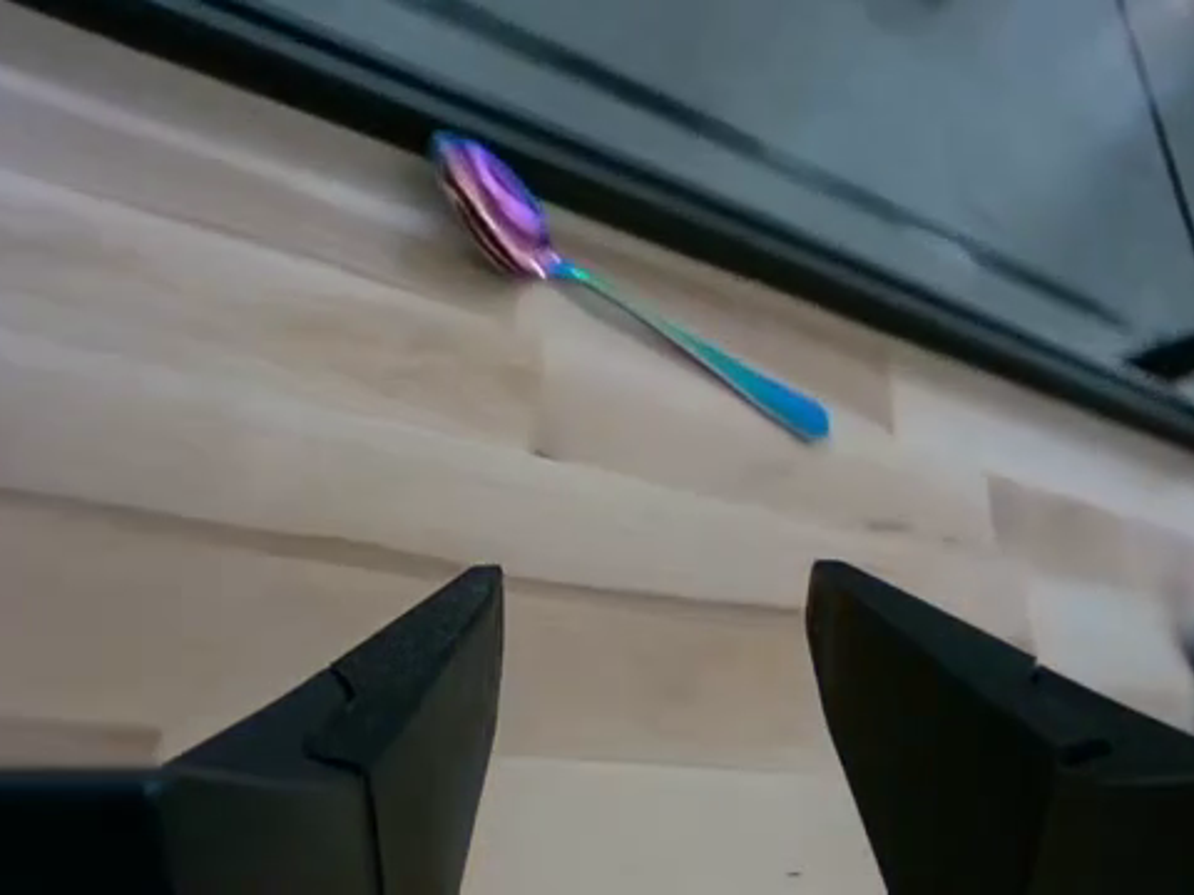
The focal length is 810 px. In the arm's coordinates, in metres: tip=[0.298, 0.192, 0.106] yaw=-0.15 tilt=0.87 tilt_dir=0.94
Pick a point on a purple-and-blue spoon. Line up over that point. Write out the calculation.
Purple-and-blue spoon: at (618, 297)
Where the gripper would land: (403, 688)
Offset right in the image ≈ 0.064 m
Offset up in the image ≈ 0.137 m
Image right, in the arm's axes = (cos(yaw), sin(yaw)) = (cos(-0.15), sin(-0.15)) = (0.989, -0.149)
Image up, in the arm's axes = (-sin(yaw), cos(yaw)) = (0.149, 0.989)
Move = offset right × image right + offset up × image up = 0.064 × (0.989, -0.149) + 0.137 × (0.149, 0.989) = (0.084, 0.126) m
New position = tip + move = (0.298, 0.192) + (0.084, 0.126) = (0.382, 0.318) m
Length of the move = √(0.084² + 0.126²) = 0.151 m
Lined up already (within 0.02 m)? 0.151 ≥ 0.02, so no
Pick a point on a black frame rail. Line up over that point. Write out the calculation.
Black frame rail: at (762, 249)
Where the gripper would land: (403, 688)
Offset right in the image ≈ 0.122 m
Offset up in the image ≈ 0.169 m
Image right, in the arm's axes = (cos(yaw), sin(yaw)) = (cos(-0.15), sin(-0.15)) = (0.989, -0.149)
Image up, in the arm's axes = (-sin(yaw), cos(yaw)) = (0.149, 0.989)
Move = offset right × image right + offset up × image up = 0.122 × (0.989, -0.149) + 0.169 × (0.149, 0.989) = (0.146, 0.149) m
New position = tip + move = (0.298, 0.192) + (0.146, 0.149) = (0.444, 0.341) m
Length of the move = √(0.146² + 0.149²) = 0.209 m
Lined up already (within 0.02 m)? 0.209 ≥ 0.02, so no
